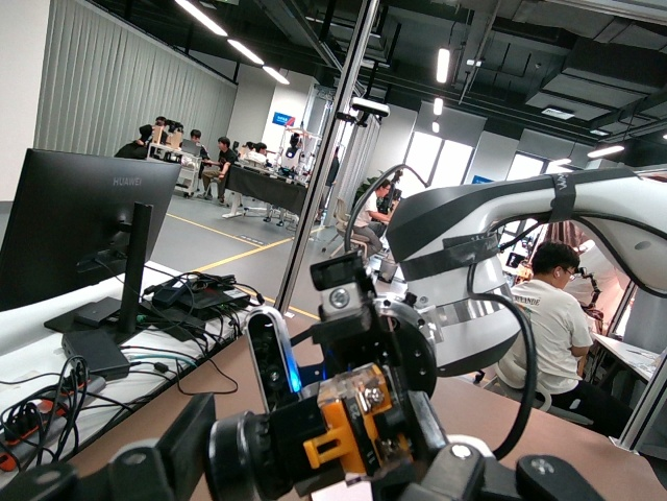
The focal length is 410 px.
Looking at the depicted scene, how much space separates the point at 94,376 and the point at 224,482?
786 millimetres

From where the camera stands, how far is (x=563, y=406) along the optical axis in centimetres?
207.1

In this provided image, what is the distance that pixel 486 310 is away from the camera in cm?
36.5

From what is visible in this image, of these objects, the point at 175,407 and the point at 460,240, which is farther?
the point at 175,407

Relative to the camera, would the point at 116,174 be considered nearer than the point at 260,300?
Yes

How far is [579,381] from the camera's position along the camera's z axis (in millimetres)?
2090

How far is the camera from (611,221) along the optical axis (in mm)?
403

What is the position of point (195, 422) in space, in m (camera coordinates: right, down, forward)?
(-0.048, 0.057, 0.136)

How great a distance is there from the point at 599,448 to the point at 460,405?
0.409 meters

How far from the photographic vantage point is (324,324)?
8.43 inches

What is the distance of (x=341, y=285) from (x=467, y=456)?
134mm

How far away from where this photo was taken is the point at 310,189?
4.210 feet

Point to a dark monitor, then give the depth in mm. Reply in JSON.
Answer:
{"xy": [78, 224], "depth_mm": 815}

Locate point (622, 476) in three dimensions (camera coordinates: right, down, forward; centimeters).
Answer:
(73.4, 56.8, 103.0)

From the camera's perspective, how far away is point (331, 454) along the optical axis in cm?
12.7

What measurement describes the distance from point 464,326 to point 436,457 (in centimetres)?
27.0

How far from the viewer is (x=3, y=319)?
2.901ft

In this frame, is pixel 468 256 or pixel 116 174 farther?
pixel 116 174
